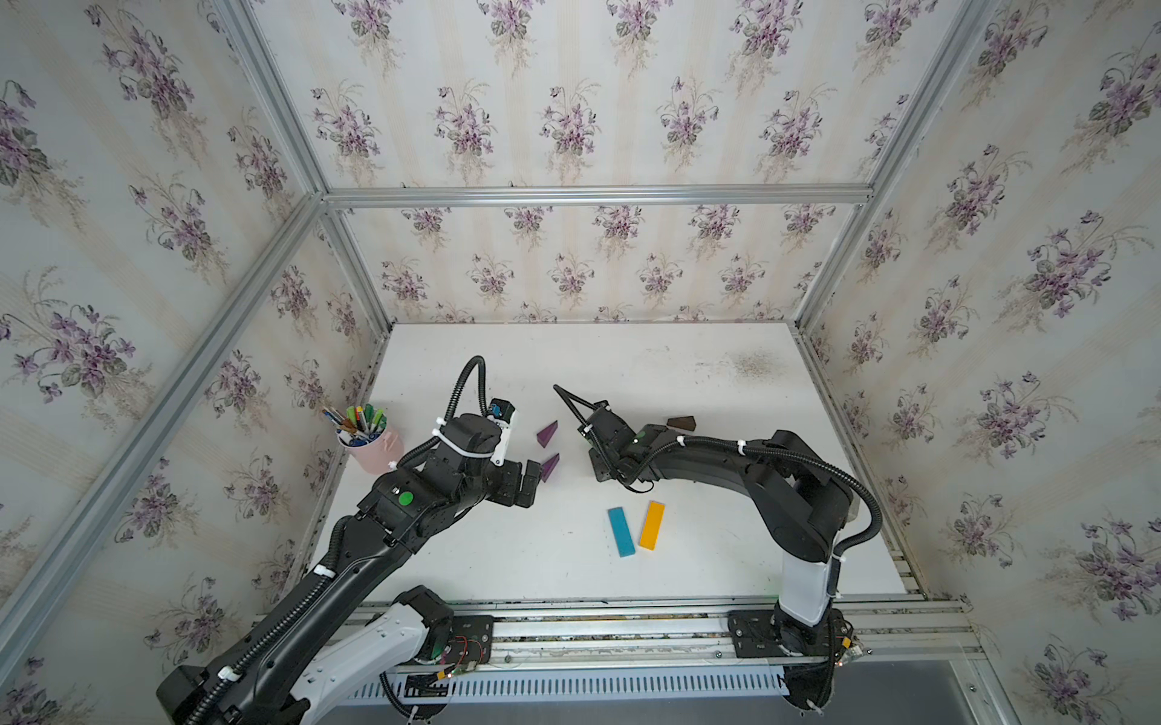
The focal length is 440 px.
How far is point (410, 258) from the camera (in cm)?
110.4
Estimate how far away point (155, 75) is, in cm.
59.9
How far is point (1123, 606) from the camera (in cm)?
55.9
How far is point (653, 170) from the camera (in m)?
0.96
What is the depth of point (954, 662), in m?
0.73
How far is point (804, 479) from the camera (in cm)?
53.3
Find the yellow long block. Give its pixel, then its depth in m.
(651, 527), 0.869 m
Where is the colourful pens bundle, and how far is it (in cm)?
(363, 425), 89.9 cm
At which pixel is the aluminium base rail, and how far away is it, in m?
(644, 651), 0.738 m
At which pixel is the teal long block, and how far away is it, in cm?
(617, 518), 86.7 cm
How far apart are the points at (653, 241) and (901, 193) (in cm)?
52.1
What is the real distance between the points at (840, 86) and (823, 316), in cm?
56.5
